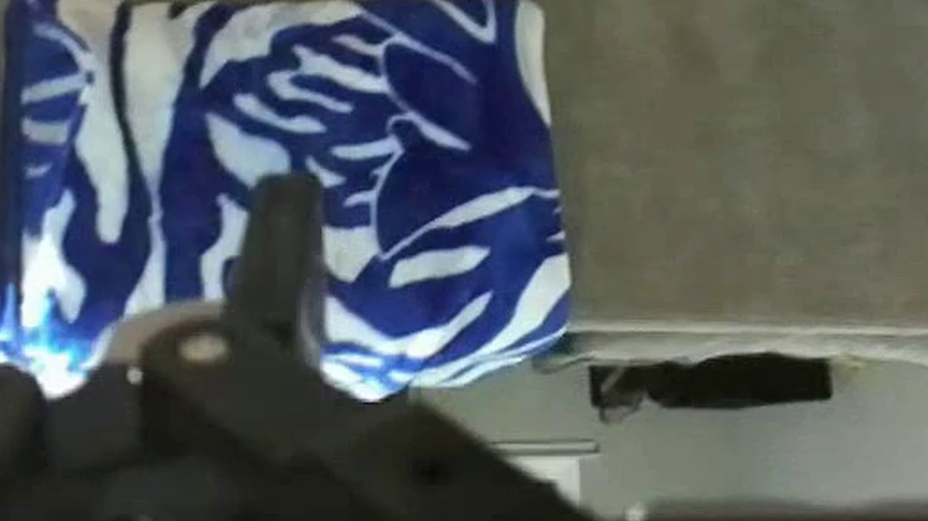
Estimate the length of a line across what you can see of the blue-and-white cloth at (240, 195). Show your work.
True size ~ 58.4 cm
Endpoints: (0, 193), (557, 198)
Size in pixels = sqrt((557 - 0)**2 + (198 - 193)**2) = 557 px
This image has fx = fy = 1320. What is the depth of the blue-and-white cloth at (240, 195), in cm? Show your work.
Distance from the camera = focal length * true size / size in pixels = 1320 * 58.4 / 557 = 138.4 cm
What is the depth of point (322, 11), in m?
1.447
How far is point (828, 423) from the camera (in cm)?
420.8
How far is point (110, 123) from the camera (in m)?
1.342
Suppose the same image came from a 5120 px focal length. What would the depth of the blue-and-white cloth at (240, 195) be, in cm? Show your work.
Distance from the camera = focal length * true size / size in pixels = 5120 * 58.4 / 557 = 536.8 cm
